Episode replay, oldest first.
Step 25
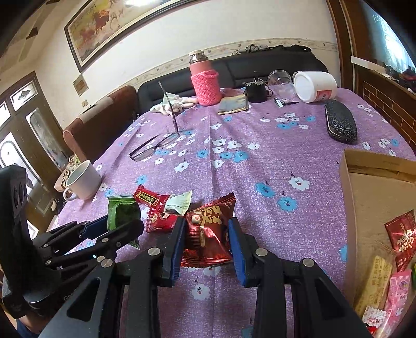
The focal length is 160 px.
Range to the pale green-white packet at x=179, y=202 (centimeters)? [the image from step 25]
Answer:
About 19.2 cm
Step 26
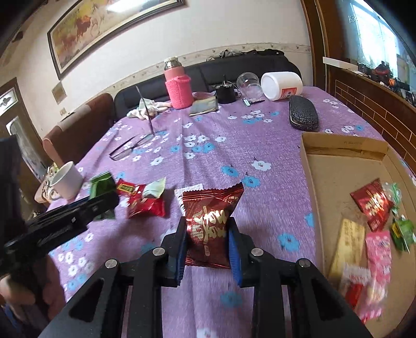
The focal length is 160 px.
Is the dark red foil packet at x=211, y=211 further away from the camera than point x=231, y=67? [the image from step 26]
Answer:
No
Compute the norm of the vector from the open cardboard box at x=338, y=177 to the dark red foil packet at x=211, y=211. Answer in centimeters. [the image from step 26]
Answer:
About 19.7 cm
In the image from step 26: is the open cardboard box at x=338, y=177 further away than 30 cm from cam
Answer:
No
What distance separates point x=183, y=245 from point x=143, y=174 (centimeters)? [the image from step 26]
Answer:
About 21.8 cm
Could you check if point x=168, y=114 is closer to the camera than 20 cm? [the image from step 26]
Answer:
No
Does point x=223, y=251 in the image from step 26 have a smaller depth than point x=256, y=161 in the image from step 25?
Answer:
Yes
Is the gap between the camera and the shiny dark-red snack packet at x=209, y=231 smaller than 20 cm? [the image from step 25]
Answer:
Yes
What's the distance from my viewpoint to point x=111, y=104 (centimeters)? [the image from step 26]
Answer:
About 140.1 cm
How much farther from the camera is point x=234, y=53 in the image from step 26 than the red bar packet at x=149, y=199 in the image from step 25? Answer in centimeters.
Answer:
90.5 cm
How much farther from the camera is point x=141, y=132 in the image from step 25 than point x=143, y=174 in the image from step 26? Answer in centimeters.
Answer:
20.1 cm
